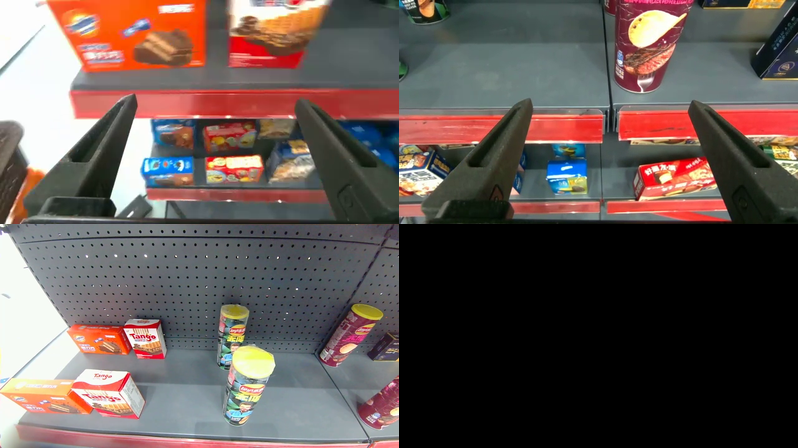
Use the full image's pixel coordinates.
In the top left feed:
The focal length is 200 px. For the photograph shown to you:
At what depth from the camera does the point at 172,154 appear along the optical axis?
0.59 metres

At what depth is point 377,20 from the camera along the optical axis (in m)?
0.36

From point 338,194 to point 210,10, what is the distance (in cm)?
36.7

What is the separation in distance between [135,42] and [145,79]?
46mm

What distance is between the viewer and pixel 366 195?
0.07 metres

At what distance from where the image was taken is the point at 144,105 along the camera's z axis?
0.849 feet

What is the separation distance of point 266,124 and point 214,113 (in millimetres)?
344

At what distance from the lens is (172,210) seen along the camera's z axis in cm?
82.0

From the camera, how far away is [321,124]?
0.10m

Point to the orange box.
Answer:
(134, 34)

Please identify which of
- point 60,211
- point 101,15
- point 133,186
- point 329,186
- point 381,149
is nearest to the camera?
point 60,211

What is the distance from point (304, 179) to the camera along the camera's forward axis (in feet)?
1.73

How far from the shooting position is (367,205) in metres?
0.07

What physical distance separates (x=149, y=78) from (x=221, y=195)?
393 mm

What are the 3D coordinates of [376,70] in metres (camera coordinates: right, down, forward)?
(0.238, -0.057, 0.275)

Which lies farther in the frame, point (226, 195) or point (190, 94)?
point (226, 195)

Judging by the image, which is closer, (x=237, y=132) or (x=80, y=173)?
(x=80, y=173)

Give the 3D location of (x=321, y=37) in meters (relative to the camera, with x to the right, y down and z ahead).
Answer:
(0.193, -0.118, 0.323)
